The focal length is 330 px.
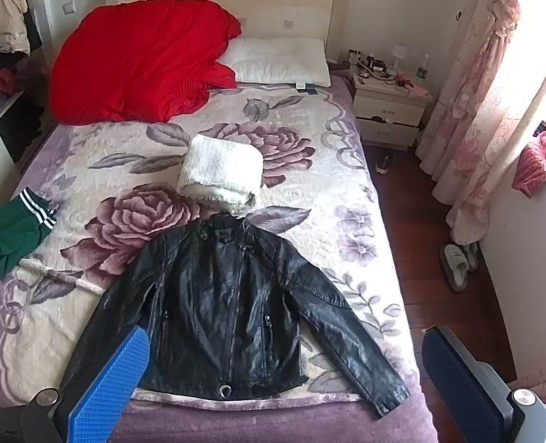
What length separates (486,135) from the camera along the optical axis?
1.505 metres

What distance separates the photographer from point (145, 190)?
1214 millimetres

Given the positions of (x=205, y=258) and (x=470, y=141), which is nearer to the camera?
(x=205, y=258)

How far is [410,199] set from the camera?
78.99 inches

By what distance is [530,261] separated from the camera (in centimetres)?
125.5

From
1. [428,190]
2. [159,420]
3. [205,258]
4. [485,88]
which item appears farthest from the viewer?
[428,190]

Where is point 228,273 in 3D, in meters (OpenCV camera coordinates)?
(-0.135, 0.156, 0.980)

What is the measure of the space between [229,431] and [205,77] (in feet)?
5.238

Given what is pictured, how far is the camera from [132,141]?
1406 millimetres

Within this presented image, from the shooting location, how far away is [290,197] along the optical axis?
1244 mm

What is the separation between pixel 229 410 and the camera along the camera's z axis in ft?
2.389

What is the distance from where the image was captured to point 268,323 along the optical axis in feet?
2.954

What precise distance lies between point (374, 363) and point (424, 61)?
2124 millimetres

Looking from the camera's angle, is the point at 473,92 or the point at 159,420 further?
the point at 473,92

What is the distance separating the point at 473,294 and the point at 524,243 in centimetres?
43.3

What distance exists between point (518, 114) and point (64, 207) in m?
2.106

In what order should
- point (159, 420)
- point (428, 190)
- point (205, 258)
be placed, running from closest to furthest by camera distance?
1. point (159, 420)
2. point (205, 258)
3. point (428, 190)

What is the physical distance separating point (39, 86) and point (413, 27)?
10.115 feet

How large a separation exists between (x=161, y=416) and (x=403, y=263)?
1425 mm

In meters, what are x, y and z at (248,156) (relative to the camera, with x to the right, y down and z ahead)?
(-0.092, -0.245, 1.222)

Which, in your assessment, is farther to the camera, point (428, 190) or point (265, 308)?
point (428, 190)

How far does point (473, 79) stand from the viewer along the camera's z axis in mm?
1452

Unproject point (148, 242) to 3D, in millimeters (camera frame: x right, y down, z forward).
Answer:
(-412, 66, 1034)
